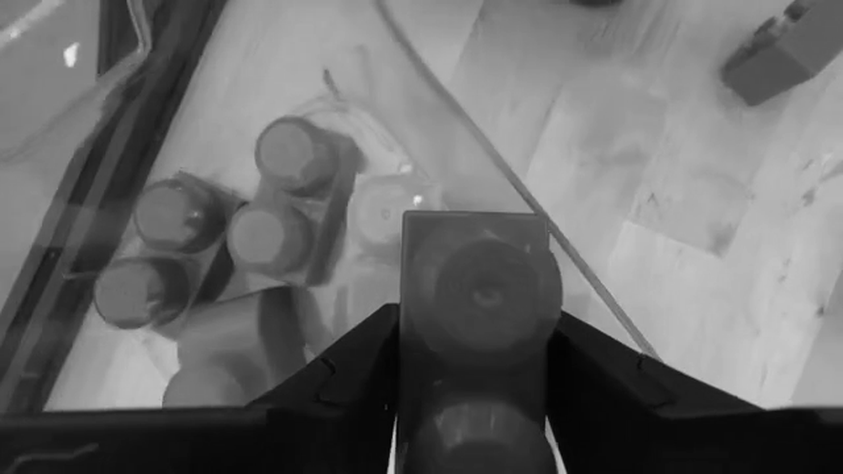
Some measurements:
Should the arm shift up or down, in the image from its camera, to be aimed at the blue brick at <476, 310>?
up
